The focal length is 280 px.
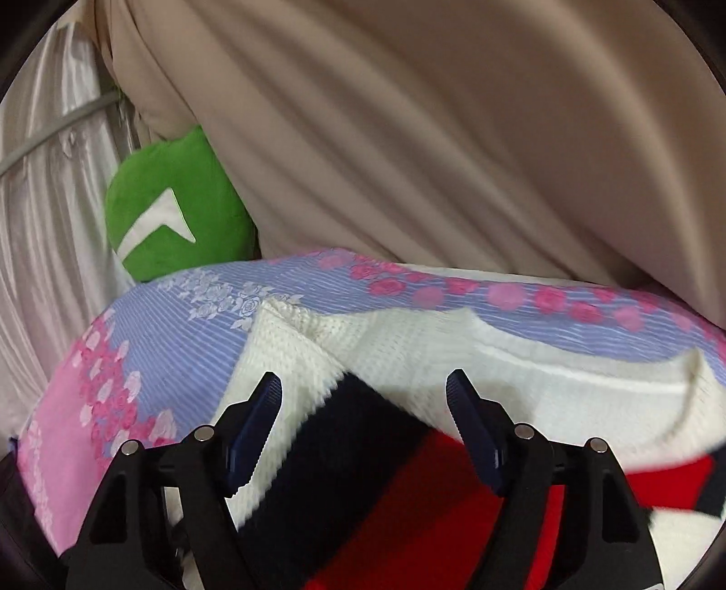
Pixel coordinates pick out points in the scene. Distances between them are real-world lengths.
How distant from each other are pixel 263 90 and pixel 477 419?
29.3 cm

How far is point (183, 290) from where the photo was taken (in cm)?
35.1

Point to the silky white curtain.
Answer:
(50, 191)

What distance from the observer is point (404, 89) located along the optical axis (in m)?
0.146

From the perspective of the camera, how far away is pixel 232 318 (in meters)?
0.278

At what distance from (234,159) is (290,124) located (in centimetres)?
11.1

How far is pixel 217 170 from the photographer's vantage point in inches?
12.61

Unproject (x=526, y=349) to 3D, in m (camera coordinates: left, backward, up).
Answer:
(-0.121, -0.183, -0.033)

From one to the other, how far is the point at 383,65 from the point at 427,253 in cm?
18.8

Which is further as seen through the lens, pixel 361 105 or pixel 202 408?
pixel 202 408

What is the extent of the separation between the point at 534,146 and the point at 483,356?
0.479ft

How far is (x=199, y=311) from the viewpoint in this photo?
305 millimetres

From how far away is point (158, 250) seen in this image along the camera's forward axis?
0.357m

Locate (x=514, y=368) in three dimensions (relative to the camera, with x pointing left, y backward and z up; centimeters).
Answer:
(-10.3, -16.8, -4.3)

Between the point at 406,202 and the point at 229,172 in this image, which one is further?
the point at 229,172

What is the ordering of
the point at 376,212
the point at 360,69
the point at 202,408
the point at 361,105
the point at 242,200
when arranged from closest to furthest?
1. the point at 360,69
2. the point at 361,105
3. the point at 202,408
4. the point at 376,212
5. the point at 242,200

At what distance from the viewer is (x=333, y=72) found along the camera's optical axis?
152 mm

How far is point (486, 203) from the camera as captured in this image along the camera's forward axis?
0.199 metres
